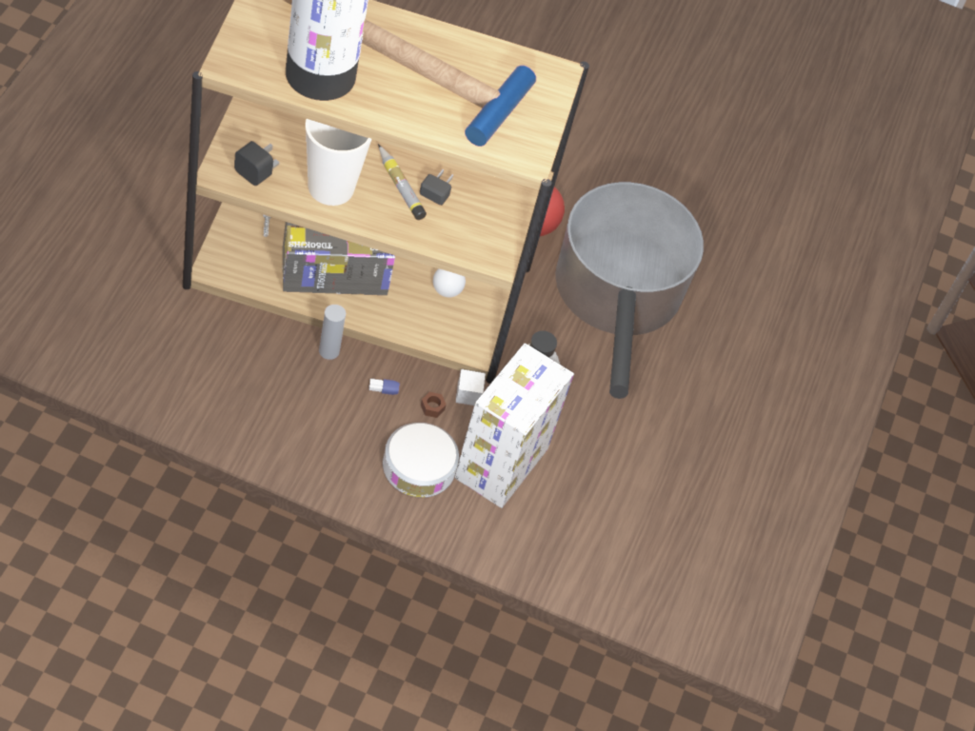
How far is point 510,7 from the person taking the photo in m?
2.700

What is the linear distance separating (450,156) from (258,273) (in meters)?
0.409

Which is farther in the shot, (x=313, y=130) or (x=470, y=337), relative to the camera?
(x=470, y=337)

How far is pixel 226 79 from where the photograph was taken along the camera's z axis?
6.702 ft

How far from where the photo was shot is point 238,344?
2.308 metres

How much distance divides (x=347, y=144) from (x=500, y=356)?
311mm

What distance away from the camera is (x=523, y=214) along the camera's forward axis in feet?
7.337

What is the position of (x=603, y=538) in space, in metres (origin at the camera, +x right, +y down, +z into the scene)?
(0.133, 0.199, 2.236)

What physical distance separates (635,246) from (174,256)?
58.5cm

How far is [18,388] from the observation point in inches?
88.26

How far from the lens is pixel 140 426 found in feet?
7.291

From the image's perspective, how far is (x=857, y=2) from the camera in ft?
9.242

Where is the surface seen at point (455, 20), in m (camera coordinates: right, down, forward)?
(-0.044, -0.475, 2.668)

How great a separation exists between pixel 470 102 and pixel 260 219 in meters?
0.427

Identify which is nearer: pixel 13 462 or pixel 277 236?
pixel 277 236

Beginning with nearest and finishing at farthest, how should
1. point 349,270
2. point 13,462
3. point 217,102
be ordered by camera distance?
point 349,270
point 217,102
point 13,462

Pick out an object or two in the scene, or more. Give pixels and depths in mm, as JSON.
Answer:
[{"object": "box", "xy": [512, 424], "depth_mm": 2110}, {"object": "ball", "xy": [447, 283], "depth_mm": 2347}]

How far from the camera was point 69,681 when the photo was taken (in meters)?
2.865
